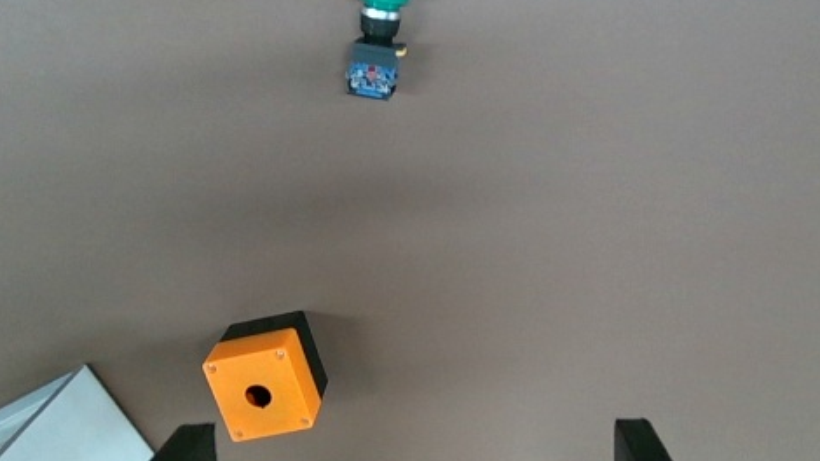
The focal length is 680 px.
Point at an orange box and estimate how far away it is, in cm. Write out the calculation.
Position in the image: (262, 376)
Edges: (251, 322), (279, 435)
Size in pixels = √((279 − 251)² + (435 − 322)²) = 116 px
Real size ≈ 9.9 cm
Depth = focal length × real size / size in pixels = 680 × 9.9 / 116 = 58.0 cm
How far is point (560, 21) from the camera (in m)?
0.516
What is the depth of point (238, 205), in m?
0.568
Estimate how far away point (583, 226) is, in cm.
56.7
